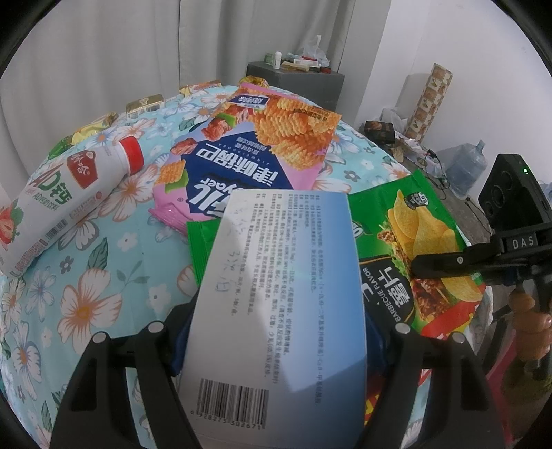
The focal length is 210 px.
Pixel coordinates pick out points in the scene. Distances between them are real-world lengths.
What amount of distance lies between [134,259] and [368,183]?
0.224m

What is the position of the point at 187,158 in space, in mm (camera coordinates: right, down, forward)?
(-83, -70, 179)

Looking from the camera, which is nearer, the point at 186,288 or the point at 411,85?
the point at 186,288

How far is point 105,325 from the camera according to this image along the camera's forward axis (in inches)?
3.75

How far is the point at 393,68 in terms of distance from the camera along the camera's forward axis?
1042mm

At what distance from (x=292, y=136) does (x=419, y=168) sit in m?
1.509

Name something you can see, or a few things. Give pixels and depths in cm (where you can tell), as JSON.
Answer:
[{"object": "pink snack bag", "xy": [248, 155], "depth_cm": 18.6}, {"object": "water jug", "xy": [465, 172]}, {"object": "white drink bottle", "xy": [69, 193]}, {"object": "blue floral cloth", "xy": [103, 276], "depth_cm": 11.5}, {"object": "patterned roll", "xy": [427, 100], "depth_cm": 103.9}, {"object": "green chip bag", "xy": [424, 224]}]

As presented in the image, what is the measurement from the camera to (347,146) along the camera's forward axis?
248 mm

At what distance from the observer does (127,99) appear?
637mm

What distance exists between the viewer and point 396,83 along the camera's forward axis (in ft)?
3.896

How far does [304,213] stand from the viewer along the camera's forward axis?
0.361 ft

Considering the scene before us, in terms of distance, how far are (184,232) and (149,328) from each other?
88mm

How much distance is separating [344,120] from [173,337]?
165.7cm

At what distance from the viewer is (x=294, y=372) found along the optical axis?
0.061 m

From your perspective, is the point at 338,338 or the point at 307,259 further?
the point at 307,259

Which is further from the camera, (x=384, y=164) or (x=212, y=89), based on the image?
(x=212, y=89)

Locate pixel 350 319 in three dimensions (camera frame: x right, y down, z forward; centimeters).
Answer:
(2.9, 3.4, 7.3)

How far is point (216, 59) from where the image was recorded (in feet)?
2.449
